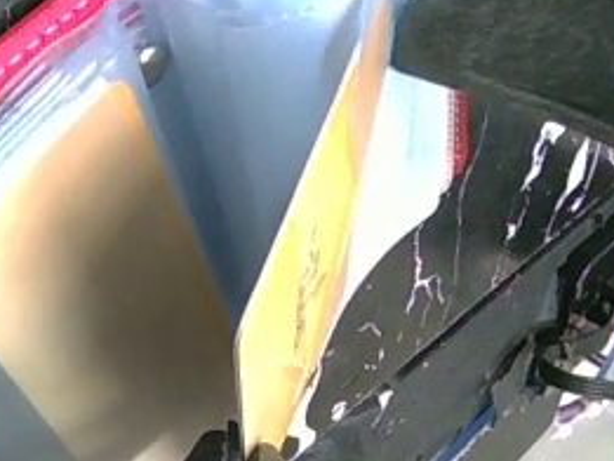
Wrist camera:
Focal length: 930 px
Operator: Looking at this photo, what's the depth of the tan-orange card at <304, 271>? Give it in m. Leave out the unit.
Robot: 0.14
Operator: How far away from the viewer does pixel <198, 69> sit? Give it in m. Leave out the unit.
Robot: 0.13
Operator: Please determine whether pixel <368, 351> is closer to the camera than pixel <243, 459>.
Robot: nope
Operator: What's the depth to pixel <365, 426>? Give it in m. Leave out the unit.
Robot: 0.27
